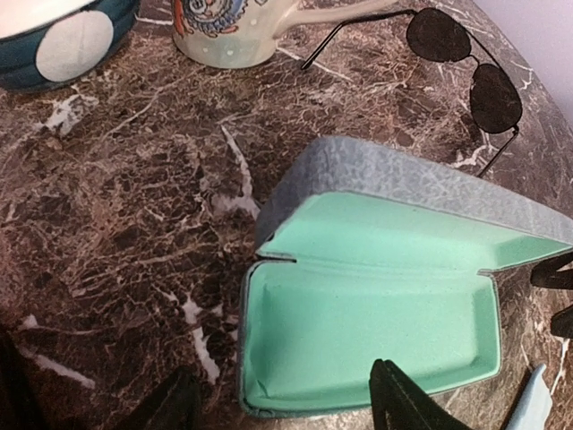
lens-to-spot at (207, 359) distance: 12.2 centimeters
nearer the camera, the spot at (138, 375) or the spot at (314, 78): the spot at (138, 375)
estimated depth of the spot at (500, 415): 15.0 centimeters
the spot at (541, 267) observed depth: 15.6 centimeters
